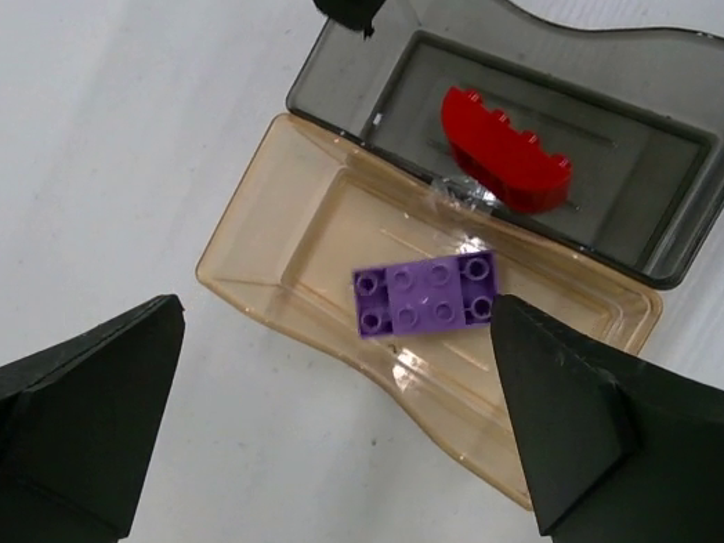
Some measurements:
(1) Turning the photo 90 degrees so its right edge becomes the bottom, would the red arched lego near (505, 155) be below or above the gripper?
Solution: below
(2) A crop window starts centred on the image; to bring it closer to the dark grey container near (723, 172), should it slide right or left?
Solution: right
